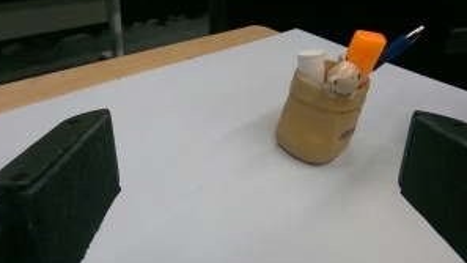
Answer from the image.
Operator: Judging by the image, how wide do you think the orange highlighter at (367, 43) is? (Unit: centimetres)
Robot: 2.8 centimetres.
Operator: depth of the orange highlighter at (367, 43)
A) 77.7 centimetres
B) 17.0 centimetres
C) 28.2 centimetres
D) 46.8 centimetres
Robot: C
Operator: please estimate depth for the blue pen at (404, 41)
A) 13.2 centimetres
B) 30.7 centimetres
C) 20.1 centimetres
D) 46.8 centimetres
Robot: B
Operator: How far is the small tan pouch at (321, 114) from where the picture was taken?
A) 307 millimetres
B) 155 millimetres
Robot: A
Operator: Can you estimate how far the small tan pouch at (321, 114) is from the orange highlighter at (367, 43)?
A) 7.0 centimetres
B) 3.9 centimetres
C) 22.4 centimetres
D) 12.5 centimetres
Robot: A
